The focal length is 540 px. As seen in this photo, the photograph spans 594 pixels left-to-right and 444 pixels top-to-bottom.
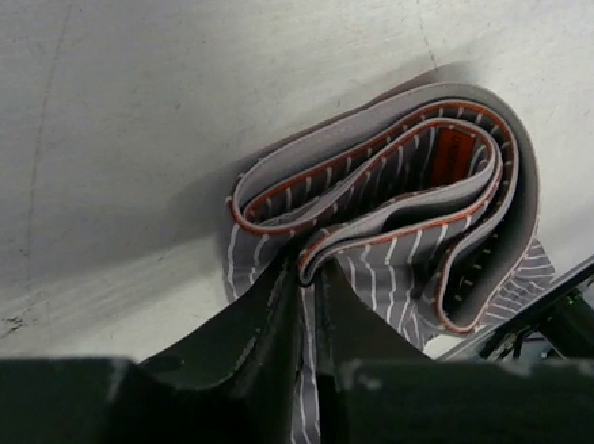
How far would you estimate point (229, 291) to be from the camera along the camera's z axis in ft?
0.55

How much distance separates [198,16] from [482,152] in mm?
87

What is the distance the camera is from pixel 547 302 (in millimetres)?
548

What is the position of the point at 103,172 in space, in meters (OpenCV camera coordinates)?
(-0.040, -0.010, 0.112)

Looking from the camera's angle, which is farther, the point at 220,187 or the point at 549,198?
the point at 549,198

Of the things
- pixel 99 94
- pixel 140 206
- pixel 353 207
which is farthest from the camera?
pixel 353 207

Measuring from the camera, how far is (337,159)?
14.4 cm

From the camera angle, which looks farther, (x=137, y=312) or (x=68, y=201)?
(x=137, y=312)

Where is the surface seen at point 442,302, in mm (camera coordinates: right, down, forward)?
(44, 24, 159)

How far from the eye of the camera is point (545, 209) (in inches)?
12.34

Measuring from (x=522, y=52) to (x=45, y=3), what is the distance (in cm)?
14.4

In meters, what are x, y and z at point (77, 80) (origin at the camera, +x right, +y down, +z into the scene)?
(-0.038, -0.025, 0.094)

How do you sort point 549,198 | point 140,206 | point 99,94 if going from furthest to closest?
point 549,198, point 140,206, point 99,94

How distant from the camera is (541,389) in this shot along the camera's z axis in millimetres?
32

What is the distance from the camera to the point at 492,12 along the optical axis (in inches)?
5.68

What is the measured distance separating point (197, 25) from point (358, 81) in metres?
0.05

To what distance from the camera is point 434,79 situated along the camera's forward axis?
152mm

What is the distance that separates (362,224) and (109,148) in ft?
0.21

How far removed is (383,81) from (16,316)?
0.352 ft

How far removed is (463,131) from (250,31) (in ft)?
0.23

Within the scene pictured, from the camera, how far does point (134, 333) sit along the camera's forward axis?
0.16 metres

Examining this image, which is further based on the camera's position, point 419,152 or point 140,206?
point 419,152

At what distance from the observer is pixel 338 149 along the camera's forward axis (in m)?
0.14
